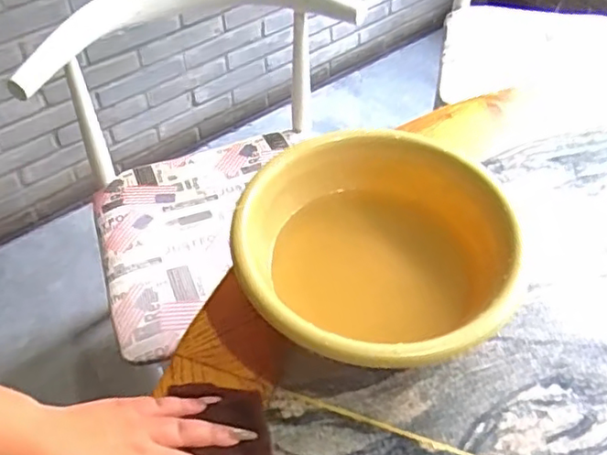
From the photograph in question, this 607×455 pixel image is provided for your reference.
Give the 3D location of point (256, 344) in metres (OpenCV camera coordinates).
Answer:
(-0.043, 0.107, 0.557)

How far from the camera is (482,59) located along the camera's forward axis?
59.50 inches

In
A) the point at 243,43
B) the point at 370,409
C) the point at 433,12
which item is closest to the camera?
the point at 370,409

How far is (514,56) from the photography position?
1.511 m

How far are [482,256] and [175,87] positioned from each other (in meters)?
1.265

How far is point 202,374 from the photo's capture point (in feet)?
1.797

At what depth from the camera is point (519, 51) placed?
1.514 m

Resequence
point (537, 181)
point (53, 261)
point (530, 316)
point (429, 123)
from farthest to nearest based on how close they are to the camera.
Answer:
point (53, 261) > point (429, 123) > point (537, 181) > point (530, 316)

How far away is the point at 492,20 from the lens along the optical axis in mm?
1551

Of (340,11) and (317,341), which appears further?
(340,11)

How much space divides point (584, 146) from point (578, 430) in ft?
1.206

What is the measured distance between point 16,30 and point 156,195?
1.626 ft

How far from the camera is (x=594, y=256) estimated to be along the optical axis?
0.632 m

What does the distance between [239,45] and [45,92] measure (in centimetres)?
57.5

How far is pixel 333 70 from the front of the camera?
204.5 centimetres

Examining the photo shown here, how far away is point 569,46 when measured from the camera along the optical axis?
5.021ft

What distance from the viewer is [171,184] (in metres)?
1.154

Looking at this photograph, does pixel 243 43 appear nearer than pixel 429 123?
No

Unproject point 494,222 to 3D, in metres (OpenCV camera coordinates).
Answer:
(0.180, -0.004, 0.577)

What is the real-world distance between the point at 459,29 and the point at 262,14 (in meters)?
0.545

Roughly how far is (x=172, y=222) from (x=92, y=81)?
0.605m

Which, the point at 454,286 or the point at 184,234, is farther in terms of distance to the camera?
the point at 184,234

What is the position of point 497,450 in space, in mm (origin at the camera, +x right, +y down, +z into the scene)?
(159, 183, 502)
